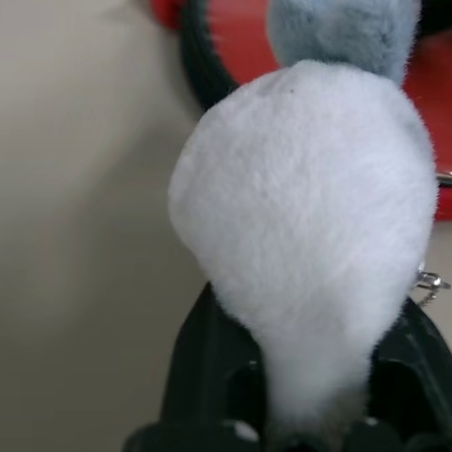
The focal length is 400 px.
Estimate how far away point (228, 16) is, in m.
0.160
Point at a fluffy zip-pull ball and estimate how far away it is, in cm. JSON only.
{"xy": [306, 218], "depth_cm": 5.8}
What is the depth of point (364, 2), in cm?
6.9
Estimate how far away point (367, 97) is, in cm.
6.7
